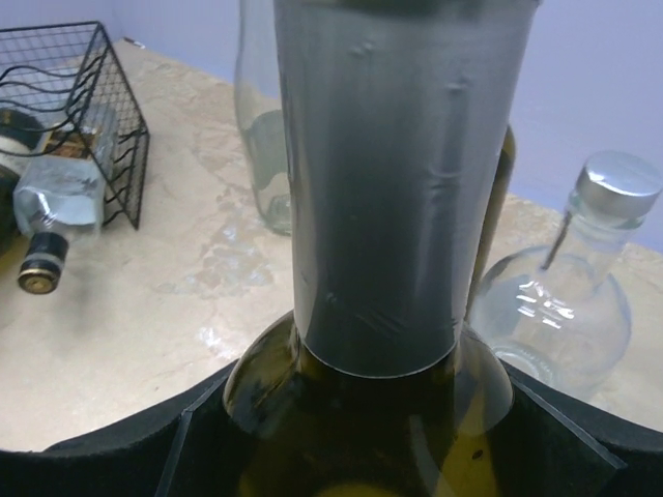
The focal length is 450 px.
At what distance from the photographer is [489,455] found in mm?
84

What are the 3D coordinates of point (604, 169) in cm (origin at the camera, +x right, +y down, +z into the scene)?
(11.7, -3.4, 18.2)

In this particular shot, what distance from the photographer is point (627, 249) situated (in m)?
0.46

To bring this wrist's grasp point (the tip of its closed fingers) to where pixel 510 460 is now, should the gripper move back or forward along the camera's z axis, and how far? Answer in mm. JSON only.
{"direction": "back", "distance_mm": 57}

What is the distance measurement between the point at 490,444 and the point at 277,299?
369mm

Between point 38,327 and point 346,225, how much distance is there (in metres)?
0.47

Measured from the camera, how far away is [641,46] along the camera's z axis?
1.202 feet

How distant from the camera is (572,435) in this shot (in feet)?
0.24

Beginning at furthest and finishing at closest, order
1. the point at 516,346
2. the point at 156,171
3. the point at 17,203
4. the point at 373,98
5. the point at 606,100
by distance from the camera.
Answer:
the point at 156,171, the point at 17,203, the point at 606,100, the point at 516,346, the point at 373,98

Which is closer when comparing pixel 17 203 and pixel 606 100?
pixel 606 100

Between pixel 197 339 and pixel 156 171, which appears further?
pixel 156 171

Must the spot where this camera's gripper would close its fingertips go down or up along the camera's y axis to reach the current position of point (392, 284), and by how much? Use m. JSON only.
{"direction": "up", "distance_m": 0.032}

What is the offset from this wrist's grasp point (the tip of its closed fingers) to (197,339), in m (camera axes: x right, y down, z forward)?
(-0.133, 0.045, 0.276)

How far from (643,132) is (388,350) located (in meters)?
0.46

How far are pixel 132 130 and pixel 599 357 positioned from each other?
61.1 cm

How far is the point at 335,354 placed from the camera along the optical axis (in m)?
0.08

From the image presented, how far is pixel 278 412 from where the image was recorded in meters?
0.09

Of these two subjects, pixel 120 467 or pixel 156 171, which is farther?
pixel 156 171

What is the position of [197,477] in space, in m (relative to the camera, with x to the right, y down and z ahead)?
(-0.027, 0.046, 0.091)

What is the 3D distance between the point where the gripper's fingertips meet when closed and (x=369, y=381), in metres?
0.07

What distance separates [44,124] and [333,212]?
637 mm

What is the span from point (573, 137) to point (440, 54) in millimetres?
476

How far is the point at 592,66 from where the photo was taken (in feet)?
1.32

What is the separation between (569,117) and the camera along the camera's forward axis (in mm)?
443

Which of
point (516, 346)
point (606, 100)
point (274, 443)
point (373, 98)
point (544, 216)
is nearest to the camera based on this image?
point (373, 98)

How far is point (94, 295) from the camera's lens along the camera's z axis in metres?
0.46

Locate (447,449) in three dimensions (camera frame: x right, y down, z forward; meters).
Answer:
(0.021, 0.037, 0.079)
